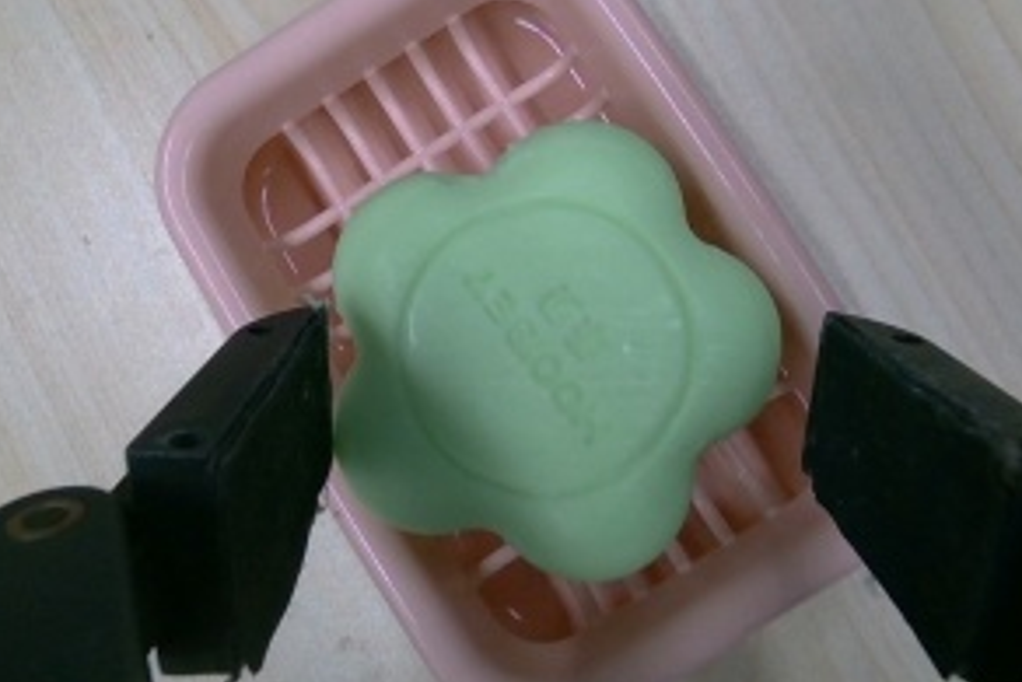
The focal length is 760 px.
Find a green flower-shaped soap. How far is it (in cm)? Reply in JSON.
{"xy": [565, 334], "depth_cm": 10.2}
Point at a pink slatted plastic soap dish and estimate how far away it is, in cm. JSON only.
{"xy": [488, 40], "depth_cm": 13.8}
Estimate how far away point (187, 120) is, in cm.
12.6
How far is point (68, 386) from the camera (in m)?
0.16
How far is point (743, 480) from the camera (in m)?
0.13
